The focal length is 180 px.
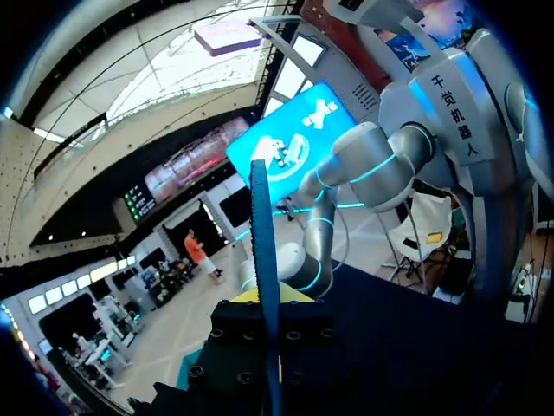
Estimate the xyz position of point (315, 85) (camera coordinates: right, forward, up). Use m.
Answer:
(0.315, 1.170, 1.000)

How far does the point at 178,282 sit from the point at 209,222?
110.44 inches

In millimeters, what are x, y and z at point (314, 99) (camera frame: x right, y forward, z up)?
(306, 1216, 884)

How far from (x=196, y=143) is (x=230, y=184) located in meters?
2.215

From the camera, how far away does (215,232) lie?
7470 mm

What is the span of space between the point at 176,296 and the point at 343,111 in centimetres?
701.5

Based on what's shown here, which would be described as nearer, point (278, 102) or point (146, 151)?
point (278, 102)

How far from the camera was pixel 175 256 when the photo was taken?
22.053ft

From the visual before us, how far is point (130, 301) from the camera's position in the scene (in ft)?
14.774

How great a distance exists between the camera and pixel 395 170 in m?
0.290

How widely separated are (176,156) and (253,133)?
631.8 centimetres

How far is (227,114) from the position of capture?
6048mm

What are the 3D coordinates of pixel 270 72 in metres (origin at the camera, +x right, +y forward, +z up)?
(-0.147, 4.210, 4.078)

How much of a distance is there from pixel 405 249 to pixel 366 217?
1999 millimetres

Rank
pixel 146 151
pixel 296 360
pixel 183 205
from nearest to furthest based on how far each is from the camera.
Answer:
pixel 296 360
pixel 146 151
pixel 183 205

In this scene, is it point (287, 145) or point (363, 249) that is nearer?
point (287, 145)

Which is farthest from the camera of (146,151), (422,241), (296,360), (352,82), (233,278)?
(146,151)

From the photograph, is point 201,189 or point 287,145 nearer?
point 287,145

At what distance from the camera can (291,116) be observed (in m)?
1.306

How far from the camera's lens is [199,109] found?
4917 mm

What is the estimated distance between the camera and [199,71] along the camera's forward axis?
3555 millimetres

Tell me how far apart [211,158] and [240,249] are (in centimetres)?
367.6

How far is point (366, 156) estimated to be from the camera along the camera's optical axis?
0.297 metres
